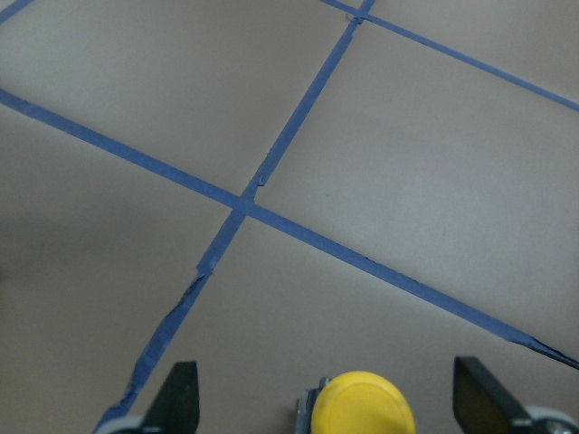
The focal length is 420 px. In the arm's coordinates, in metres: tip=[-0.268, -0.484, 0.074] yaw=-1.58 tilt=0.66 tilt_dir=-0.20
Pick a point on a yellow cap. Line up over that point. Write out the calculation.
Yellow cap: pixel (364, 409)
Going straight down, the gripper lands at: (295, 401)
Offset right in the picture ≈ 0.013 m
Offset up in the picture ≈ -0.014 m
Picture right, in the arm's axes = (cos(yaw), sin(yaw)) = (cos(-1.58), sin(-1.58)) = (-0.009, -1.000)
Picture up, in the arm's axes = (-sin(yaw), cos(yaw)) = (1.000, -0.009)
Move = offset right × picture right + offset up × picture up = 0.013 × (-0.009, -1.000) + (-0.014) × (1.000, -0.009) = (-0.014, -0.013) m
New position = tip + move = (-0.268, -0.484) + (-0.014, -0.013) = (-0.282, -0.497) m
Distance to move = √((-0.014)² + (-0.013)²) = 0.019 m
Lined up before moving (within 0.02 m)? 0.019 < 0.02, so yes
